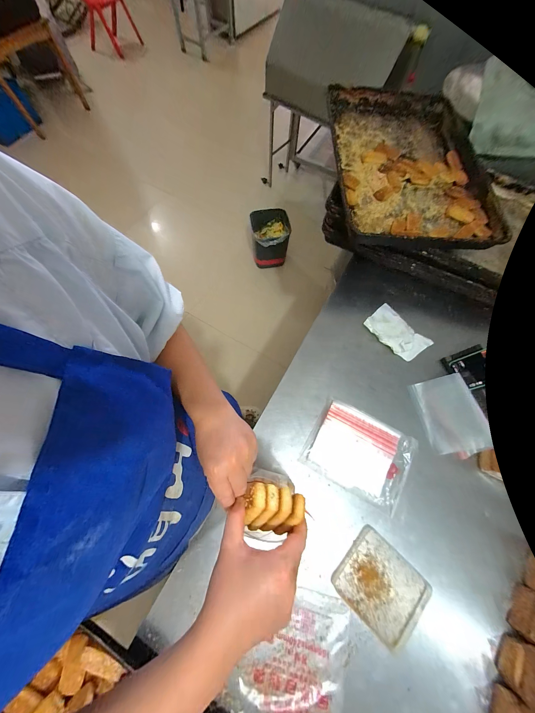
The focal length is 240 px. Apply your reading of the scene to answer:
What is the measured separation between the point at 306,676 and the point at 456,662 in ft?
0.892

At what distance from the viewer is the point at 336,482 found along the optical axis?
507 millimetres

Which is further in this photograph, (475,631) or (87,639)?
(475,631)

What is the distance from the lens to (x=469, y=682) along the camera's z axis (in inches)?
16.22

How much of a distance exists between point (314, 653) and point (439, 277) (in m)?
0.869

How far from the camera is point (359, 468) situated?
50.8 centimetres

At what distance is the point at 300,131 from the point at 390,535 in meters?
2.307

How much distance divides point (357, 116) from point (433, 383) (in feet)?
2.744

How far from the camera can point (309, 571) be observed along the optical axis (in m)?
0.455

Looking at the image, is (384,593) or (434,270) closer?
(384,593)

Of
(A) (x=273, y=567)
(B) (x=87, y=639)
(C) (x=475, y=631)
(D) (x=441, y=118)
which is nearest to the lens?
(A) (x=273, y=567)

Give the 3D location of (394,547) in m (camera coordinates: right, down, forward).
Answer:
(0.254, 0.381, 0.476)

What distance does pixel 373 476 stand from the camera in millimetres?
504

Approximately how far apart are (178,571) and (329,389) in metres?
0.480

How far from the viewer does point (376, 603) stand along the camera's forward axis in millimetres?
441

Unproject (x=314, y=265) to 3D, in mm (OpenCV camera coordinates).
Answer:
(319, -618, 1625)

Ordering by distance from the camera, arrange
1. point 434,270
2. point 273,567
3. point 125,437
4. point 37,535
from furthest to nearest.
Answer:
point 434,270, point 273,567, point 125,437, point 37,535

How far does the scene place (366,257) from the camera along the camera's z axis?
698 mm

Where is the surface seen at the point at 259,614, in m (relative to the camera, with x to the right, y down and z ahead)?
(-0.008, 0.251, 0.231)

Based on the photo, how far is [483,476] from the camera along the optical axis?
53.8 centimetres

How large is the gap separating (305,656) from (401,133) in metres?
1.325

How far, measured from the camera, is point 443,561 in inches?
19.62

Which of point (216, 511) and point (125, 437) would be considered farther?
point (216, 511)
